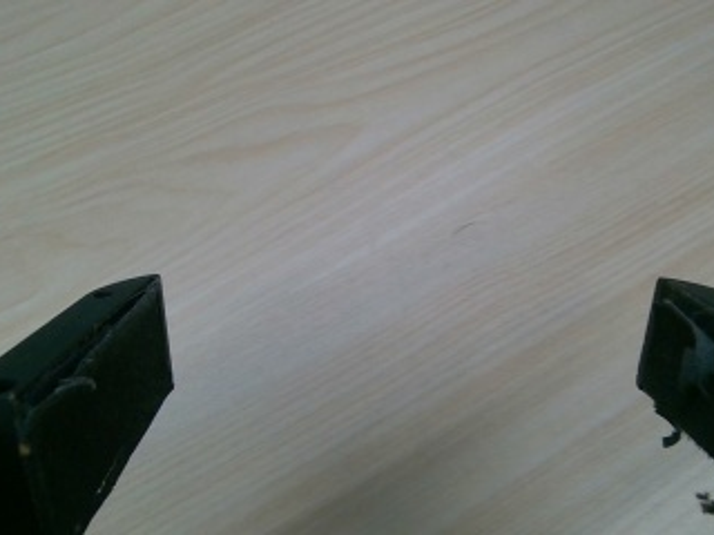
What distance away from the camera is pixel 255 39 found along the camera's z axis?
0.22 m

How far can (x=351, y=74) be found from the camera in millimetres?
204

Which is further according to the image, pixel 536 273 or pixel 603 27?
pixel 603 27

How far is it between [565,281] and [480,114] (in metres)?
0.08

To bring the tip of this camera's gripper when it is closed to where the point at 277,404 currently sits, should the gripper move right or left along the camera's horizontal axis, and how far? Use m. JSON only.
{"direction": "left", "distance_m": 0.034}

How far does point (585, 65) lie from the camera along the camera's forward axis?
201mm

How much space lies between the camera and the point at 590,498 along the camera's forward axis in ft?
0.42

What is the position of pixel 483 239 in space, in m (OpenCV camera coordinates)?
(0.043, -0.010, 0.165)

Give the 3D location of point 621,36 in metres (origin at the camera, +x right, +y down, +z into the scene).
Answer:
(0.115, -0.100, 0.208)

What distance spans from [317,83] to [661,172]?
13.7 cm

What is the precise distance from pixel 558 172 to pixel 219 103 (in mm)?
136

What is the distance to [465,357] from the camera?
5.79 inches

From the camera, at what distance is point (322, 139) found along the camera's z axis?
0.19 m

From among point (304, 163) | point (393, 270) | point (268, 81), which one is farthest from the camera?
point (268, 81)

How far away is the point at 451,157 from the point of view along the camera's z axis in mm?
182

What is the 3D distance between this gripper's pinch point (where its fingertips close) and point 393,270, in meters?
0.05

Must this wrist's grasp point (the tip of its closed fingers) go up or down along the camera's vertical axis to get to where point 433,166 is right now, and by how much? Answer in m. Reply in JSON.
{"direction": "up", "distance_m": 0.045}

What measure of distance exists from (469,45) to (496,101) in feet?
0.11

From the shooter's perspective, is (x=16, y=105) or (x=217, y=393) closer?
(x=217, y=393)

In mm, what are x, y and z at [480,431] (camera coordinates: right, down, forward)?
(35, 46, 137)

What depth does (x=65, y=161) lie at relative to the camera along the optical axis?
0.19m

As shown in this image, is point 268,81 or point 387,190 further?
point 268,81

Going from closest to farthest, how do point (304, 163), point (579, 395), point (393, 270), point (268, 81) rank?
1. point (579, 395)
2. point (393, 270)
3. point (304, 163)
4. point (268, 81)

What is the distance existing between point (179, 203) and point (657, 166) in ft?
0.57

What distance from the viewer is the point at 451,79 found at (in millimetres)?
200

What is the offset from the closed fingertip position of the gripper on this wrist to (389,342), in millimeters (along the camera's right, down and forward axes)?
(0, 16, 37)

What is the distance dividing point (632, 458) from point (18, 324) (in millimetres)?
191
